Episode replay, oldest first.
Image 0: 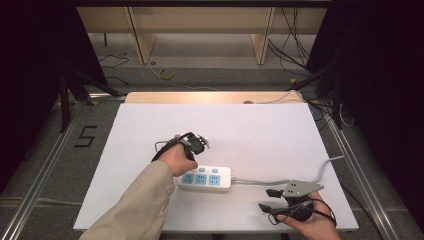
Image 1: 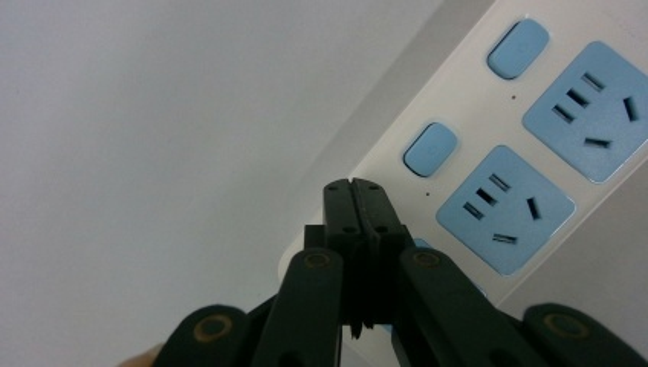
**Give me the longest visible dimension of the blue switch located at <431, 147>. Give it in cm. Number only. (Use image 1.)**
1.8

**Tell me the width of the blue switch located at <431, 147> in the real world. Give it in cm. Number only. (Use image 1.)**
1.2

